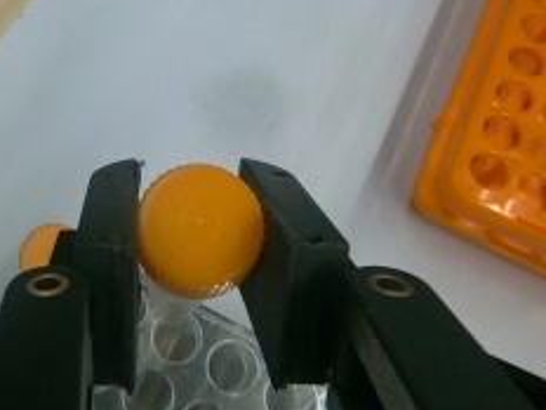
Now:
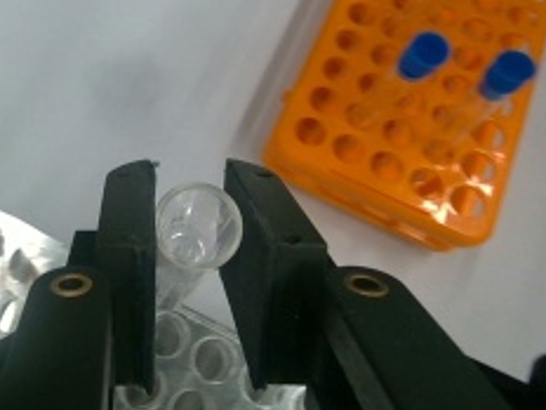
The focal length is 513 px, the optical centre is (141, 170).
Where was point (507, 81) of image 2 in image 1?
out of view
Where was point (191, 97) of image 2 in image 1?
[320, 122]
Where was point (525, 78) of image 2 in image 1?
out of view
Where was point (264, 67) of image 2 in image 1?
[402, 87]
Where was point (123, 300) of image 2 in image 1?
on the gripper
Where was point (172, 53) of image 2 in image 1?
[295, 70]
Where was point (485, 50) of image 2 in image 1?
out of view
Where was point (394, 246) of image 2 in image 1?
out of view
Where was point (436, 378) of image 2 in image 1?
on the gripper
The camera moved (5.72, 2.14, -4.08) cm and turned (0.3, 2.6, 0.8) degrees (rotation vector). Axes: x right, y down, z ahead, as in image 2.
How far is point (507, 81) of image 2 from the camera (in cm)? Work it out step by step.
Match in image 1: out of view, so can't triangulate
Estimated depth ≈ 20.9 cm
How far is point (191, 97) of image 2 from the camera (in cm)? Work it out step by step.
Match in image 1: (320, 122)
Lens distortion: small
With the camera's turn undone = (320, 122) rotated by (-0.3, -2.6, -0.8) degrees = (294, 123)
Parallax in x = 294 − 191 = 103 px
Pixels from centre = 294 − 141 = 153 px
Depth = (focal length × move right − pixels from centre × move ahead) ÷ parallax = (513 × 5.72 − 153 × (-4.08)) ÷ 103 = (2934.36 − (-624.24)) ÷ 103 = 3558.6 ÷ 103 = 34.5 cm
